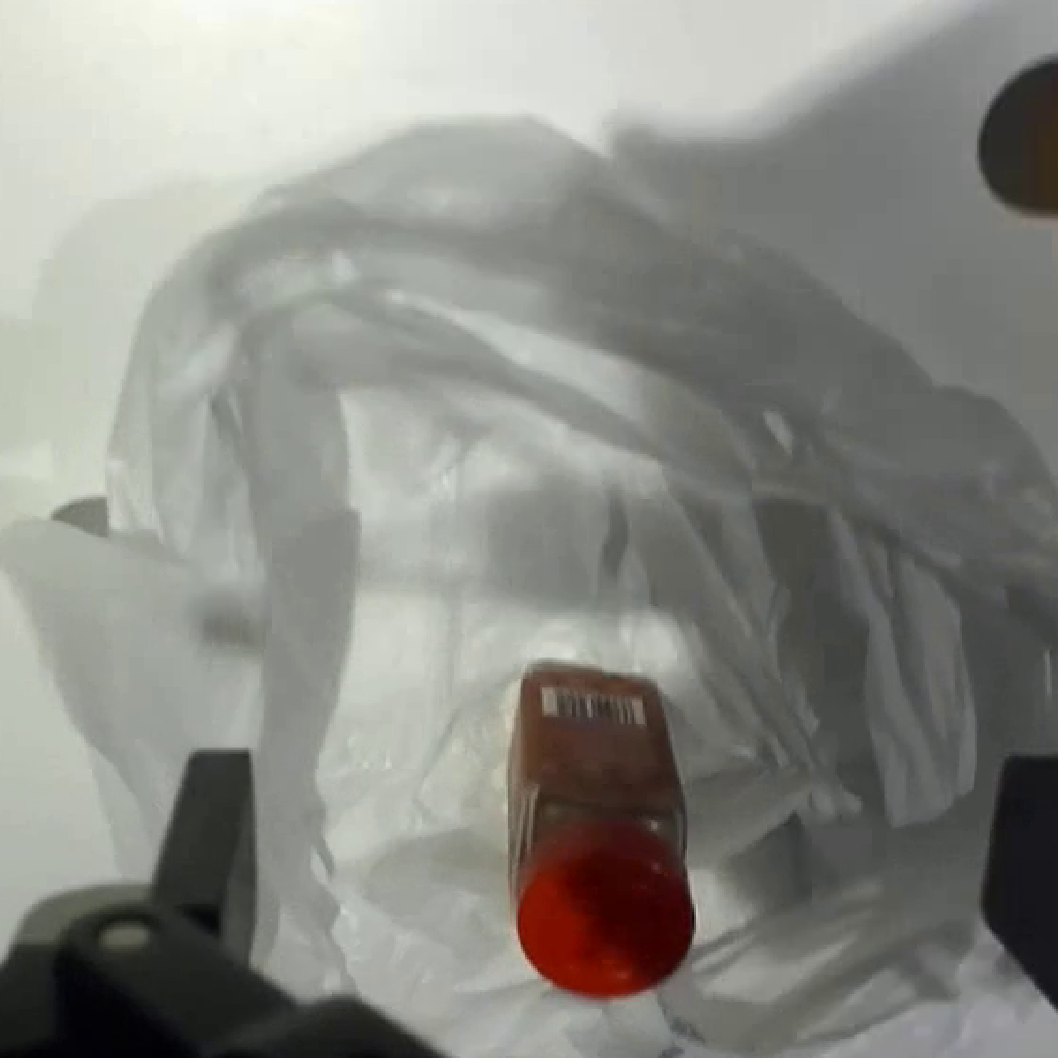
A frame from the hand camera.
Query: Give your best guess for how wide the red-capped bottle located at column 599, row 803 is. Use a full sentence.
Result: Side to side, the width of the red-capped bottle located at column 599, row 803 is about 1.8 inches.
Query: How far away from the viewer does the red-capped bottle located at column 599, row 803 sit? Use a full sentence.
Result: From the lens, the red-capped bottle located at column 599, row 803 is about 14.4 inches away.
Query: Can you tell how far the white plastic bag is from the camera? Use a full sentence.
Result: The white plastic bag lies at roughly 15.8 inches from the camera.
